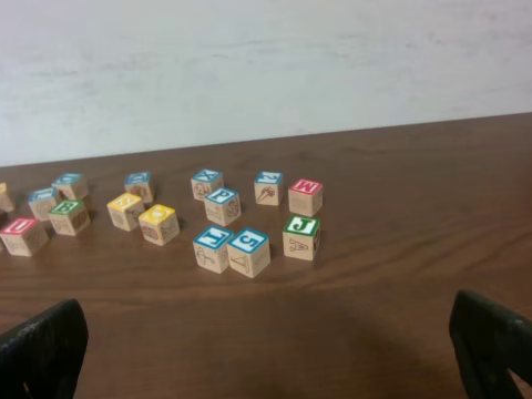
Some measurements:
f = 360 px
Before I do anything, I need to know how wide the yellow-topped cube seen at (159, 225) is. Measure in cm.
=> 3.9 centimetres.
